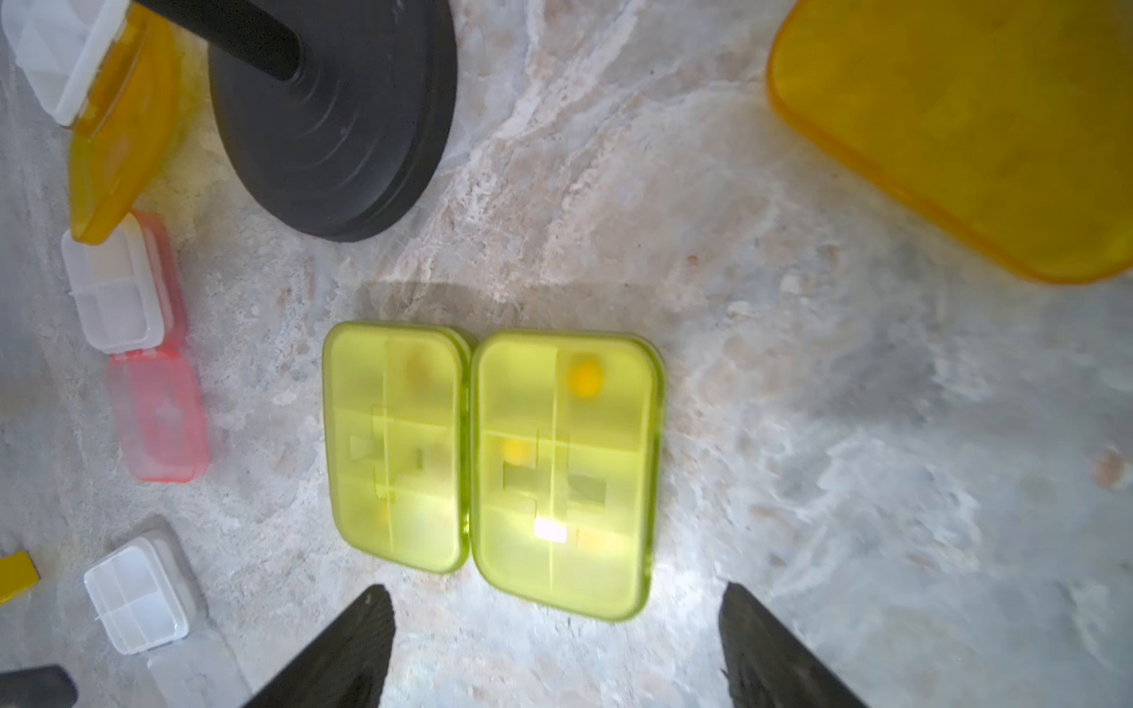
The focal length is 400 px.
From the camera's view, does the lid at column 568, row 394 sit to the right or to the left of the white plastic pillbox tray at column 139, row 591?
right
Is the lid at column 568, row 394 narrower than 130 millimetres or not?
yes
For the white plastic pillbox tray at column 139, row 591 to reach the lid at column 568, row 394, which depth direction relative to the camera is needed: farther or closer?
closer
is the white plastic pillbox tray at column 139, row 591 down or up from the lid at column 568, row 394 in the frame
down
